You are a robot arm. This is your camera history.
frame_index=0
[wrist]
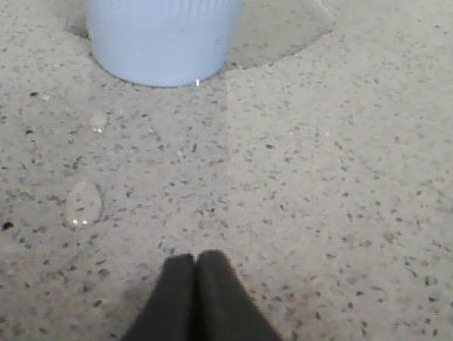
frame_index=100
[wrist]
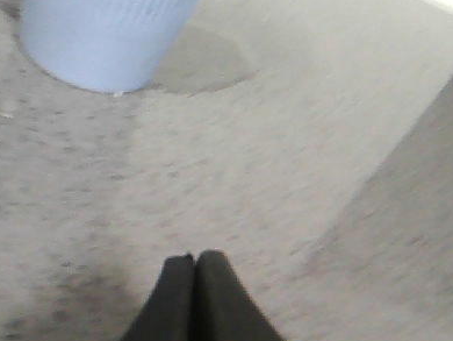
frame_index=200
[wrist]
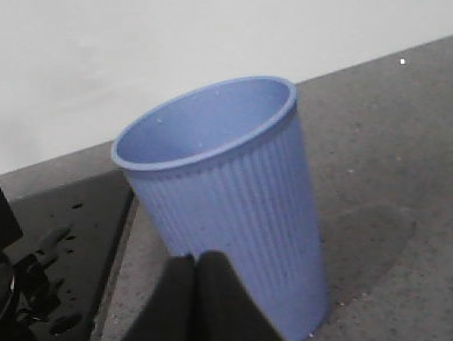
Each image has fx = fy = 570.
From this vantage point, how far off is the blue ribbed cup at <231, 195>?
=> around 22.0 centimeters
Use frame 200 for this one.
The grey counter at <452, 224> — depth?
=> around 31.6 centimeters
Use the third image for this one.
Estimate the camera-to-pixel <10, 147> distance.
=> around 58.2 centimeters
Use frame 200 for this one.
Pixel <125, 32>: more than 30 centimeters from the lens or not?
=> yes
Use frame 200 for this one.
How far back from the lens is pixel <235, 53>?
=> around 55.2 centimeters
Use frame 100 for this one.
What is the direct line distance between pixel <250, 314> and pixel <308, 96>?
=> around 23.8 centimeters
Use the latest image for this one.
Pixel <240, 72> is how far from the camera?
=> around 56.0 centimeters
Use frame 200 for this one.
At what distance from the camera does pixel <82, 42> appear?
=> around 53.7 centimeters
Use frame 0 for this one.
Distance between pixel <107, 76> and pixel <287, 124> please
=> around 7.5 centimeters
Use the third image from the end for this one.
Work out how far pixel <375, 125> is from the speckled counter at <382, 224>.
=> around 5.4 centimeters
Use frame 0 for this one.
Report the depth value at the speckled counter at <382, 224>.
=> around 18.9 centimeters
